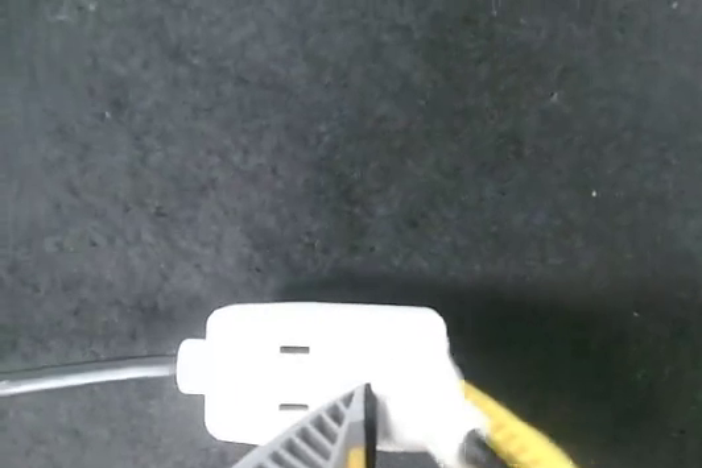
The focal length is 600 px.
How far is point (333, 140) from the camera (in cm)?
14.1
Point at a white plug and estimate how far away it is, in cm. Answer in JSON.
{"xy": [268, 363], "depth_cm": 13.2}
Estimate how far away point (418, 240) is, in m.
0.141
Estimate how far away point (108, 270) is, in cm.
15.2
